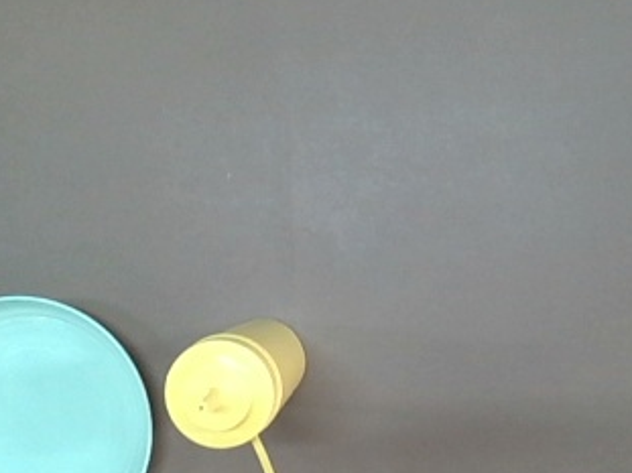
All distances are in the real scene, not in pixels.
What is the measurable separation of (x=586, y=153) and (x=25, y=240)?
426 mm

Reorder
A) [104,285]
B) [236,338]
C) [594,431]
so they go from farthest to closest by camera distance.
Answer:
[104,285] → [594,431] → [236,338]

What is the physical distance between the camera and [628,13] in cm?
58.1

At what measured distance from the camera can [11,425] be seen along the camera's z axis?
1.968ft

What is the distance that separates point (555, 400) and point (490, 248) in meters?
0.124

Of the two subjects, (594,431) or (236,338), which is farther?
(594,431)

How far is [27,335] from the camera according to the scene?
1.968 feet

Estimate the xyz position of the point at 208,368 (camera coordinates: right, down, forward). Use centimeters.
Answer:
(-5.9, 7.3, 42.8)

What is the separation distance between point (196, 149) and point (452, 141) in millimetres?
190

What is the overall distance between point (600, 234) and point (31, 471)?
18.41 inches

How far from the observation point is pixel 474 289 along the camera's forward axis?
58.0 cm

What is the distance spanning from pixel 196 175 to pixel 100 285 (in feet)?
0.366

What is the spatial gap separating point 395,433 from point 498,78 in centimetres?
27.3

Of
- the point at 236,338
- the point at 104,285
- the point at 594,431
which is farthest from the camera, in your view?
the point at 104,285

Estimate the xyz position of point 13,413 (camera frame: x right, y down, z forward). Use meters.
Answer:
(-0.234, 0.137, 0.600)

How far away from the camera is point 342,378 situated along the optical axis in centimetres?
58.6

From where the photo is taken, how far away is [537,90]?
584 mm

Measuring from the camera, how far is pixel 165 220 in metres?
0.604

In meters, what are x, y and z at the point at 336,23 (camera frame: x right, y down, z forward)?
(0.015, -0.154, 0.599)

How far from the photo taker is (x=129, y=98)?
611 mm

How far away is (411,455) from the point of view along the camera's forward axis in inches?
22.76

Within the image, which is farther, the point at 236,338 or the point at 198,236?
the point at 198,236

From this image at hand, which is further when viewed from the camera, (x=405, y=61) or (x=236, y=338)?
(x=405, y=61)
